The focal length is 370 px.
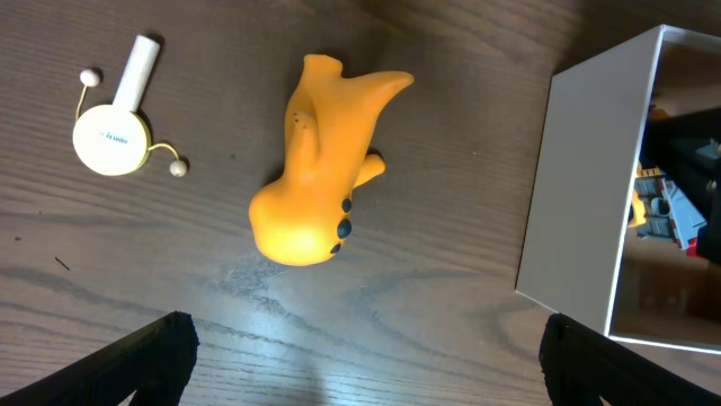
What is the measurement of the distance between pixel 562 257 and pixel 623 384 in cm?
20.9

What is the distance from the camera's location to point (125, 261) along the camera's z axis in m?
0.274

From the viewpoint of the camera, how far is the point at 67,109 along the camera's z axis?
264 millimetres

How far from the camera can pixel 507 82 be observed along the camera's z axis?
0.306 metres

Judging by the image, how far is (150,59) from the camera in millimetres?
260

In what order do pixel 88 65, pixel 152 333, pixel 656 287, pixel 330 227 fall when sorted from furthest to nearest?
pixel 656 287 → pixel 88 65 → pixel 330 227 → pixel 152 333

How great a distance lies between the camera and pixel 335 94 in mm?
228

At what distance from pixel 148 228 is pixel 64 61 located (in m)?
0.133

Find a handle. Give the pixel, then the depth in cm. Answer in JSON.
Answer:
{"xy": [138, 73], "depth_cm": 25.7}

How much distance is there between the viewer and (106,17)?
0.264 m

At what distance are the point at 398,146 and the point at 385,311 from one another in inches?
5.35

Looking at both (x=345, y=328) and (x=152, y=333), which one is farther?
(x=345, y=328)

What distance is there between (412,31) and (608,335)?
25.7 cm

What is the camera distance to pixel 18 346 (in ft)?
0.877

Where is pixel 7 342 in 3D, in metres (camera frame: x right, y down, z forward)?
(-0.261, 0.101, 0.266)

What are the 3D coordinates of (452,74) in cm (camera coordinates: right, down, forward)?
(7.3, -10.5, 29.9)

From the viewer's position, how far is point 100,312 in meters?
0.273

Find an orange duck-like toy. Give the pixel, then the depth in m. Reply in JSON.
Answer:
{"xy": [316, 169], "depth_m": 0.222}

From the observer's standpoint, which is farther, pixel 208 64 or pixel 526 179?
pixel 526 179
